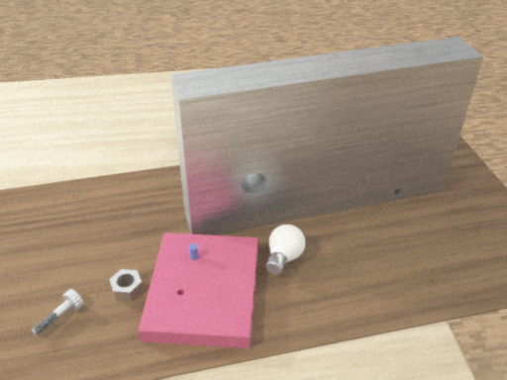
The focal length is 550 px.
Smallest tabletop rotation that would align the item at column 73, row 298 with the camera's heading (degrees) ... 36 deg
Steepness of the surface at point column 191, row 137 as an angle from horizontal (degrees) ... 90 deg
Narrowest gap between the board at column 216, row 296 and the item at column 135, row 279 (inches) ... 0.3 in
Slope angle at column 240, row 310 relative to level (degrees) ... 0 deg
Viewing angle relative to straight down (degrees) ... 49 deg
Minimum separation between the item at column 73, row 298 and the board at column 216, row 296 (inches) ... 1.7 in
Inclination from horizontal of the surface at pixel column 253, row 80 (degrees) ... 0 deg
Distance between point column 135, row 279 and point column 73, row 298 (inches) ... 1.6 in
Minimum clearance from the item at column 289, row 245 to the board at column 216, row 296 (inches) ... 0.3 in
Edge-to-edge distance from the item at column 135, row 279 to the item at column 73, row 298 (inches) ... 0.8 in
